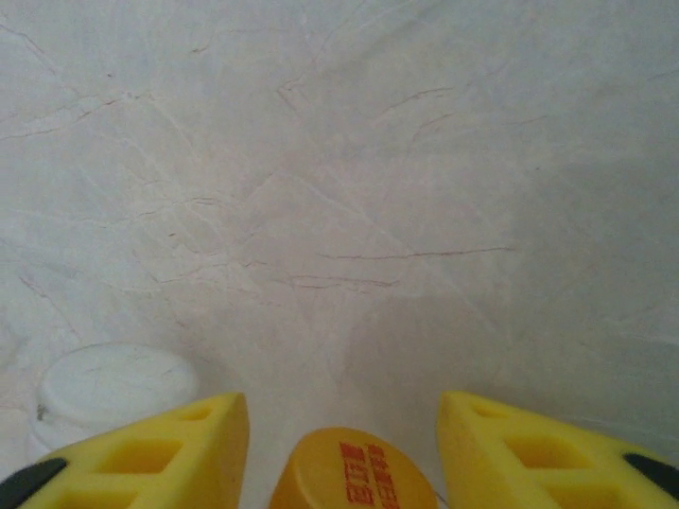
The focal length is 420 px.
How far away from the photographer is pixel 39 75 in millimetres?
167

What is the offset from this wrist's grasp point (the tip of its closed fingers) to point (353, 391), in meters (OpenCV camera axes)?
(0.004, 0.000, 0.016)

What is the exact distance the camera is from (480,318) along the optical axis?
0.092 meters

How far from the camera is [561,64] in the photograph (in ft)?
0.265

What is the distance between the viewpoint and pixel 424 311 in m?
0.098

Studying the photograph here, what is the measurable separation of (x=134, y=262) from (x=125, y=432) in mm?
89

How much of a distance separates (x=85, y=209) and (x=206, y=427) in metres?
0.124

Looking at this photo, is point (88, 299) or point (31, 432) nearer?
point (31, 432)

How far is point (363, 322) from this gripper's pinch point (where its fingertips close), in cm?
2.3

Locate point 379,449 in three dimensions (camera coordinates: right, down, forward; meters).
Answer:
(0.008, 0.035, 0.074)

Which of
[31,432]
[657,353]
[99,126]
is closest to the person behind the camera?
[657,353]

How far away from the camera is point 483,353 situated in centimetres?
9.2

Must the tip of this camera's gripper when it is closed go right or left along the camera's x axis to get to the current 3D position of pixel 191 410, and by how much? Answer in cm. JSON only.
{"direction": "left", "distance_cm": 2.9}

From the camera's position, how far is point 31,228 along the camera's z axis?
0.588ft

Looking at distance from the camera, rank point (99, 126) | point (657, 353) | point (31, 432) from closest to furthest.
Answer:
point (657, 353) → point (31, 432) → point (99, 126)

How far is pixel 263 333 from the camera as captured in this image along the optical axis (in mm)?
122

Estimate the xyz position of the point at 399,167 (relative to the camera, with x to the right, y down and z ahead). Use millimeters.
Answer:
(15, -21, 98)

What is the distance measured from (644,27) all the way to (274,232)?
0.091 metres

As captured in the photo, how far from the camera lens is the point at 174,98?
132mm

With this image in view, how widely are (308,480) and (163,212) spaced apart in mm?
103

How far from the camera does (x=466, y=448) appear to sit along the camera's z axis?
74mm

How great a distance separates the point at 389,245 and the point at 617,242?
0.152ft

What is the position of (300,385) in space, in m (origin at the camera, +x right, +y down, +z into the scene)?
(-0.009, 0.036, 0.117)

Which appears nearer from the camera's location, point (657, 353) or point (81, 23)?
point (657, 353)

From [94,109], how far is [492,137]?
0.459 ft

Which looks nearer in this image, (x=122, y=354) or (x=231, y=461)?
(x=231, y=461)

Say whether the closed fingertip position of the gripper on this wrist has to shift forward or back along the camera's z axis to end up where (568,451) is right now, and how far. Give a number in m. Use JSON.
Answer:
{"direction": "back", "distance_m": 0.025}
